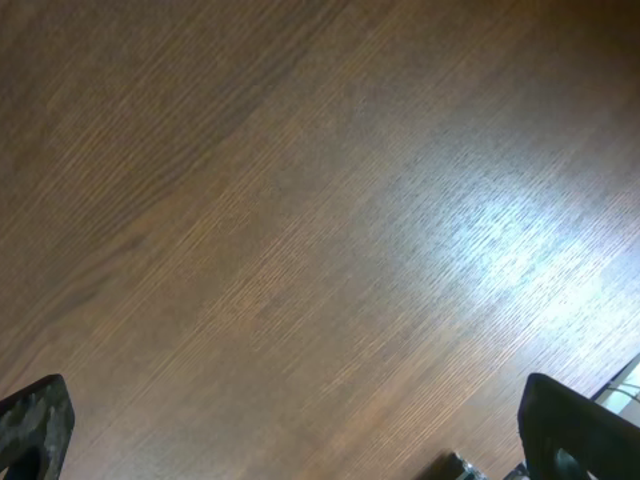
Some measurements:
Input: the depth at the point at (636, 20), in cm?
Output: around 31.4 cm
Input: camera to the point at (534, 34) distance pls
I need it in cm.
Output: around 30.4 cm
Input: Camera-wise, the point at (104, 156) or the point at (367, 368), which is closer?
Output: the point at (104, 156)
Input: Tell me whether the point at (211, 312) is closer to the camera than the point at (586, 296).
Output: yes
